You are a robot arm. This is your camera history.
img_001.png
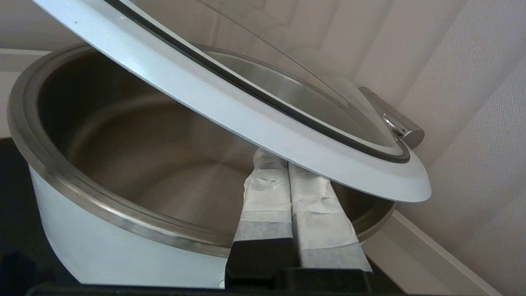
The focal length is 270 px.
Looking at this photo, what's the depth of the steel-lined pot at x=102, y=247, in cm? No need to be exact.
14
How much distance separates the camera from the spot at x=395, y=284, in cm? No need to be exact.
26
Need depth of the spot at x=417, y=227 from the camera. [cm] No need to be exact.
31
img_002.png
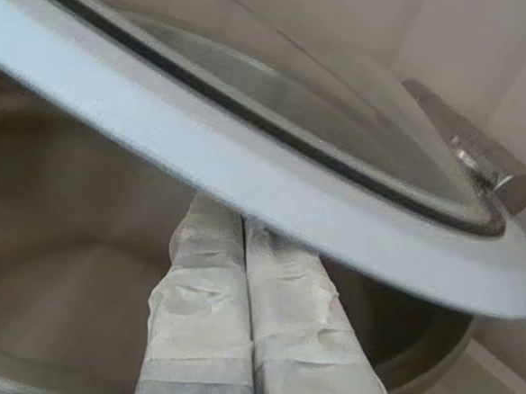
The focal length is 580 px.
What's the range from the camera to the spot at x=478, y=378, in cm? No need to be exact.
34
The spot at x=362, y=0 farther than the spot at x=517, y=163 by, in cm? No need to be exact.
10
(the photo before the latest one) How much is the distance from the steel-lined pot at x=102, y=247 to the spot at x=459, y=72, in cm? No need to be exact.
36
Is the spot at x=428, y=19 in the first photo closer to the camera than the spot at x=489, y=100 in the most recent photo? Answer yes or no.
Yes
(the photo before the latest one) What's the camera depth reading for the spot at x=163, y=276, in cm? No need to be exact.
14
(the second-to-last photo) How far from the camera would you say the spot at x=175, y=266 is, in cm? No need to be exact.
13
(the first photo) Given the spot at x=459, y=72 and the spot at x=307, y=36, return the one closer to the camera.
spot at x=459, y=72
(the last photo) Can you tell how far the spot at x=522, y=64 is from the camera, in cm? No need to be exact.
35
